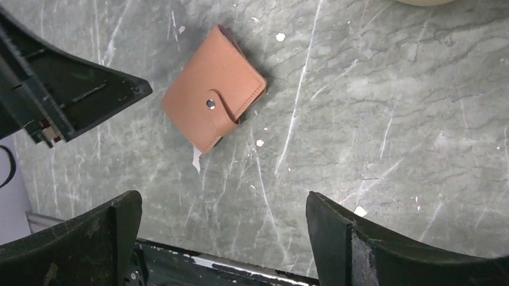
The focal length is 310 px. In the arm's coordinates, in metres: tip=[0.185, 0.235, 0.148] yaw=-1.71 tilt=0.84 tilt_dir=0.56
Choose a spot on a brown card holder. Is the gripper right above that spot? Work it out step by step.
Brown card holder: at (219, 85)
Spot straight below the gripper: (324, 148)
Offset right in the picture: about -0.093 m
Offset up in the picture: about 0.051 m
Picture right, in the arm's axes = (cos(yaw), sin(yaw)) = (cos(-1.71), sin(-1.71)) = (-0.139, -0.990)
Picture up, in the arm's axes = (-sin(yaw), cos(yaw)) = (0.990, -0.139)
Move = offset right * picture right + offset up * picture up = -0.093 * (-0.139, -0.990) + 0.051 * (0.990, -0.139) = (0.063, 0.085) m
Target = tip + move = (0.185, 0.235) + (0.063, 0.085) = (0.248, 0.320) m
Length of the move = sqrt(0.063^2 + 0.085^2) = 0.106 m
Lined up (within 0.02 m)? 0.106 >= 0.02, so no
